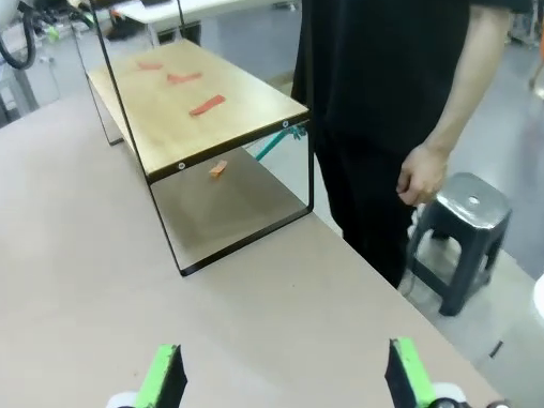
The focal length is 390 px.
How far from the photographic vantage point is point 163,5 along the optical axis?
175.6 cm

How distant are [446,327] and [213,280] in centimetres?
104.4

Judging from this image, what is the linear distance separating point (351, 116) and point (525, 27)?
13.696 feet

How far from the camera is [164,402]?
0.105m

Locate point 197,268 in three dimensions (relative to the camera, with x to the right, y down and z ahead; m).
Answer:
(-0.096, 0.082, 0.485)

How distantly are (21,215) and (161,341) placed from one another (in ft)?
1.336

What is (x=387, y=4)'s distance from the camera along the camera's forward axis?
547 millimetres

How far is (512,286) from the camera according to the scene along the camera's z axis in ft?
4.207

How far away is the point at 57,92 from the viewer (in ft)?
9.569

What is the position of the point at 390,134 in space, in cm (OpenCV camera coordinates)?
(22.5, -13.5, 70.7)

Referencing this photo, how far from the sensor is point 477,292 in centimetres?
127.2

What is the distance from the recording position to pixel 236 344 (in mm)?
405

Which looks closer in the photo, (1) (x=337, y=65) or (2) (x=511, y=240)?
(1) (x=337, y=65)

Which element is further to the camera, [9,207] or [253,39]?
[253,39]

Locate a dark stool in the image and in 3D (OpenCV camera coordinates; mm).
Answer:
(463,217), at (589, 35, 1091)

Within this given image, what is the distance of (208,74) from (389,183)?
0.446 meters

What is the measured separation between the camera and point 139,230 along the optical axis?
54.9cm

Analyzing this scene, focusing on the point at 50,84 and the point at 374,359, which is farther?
the point at 50,84
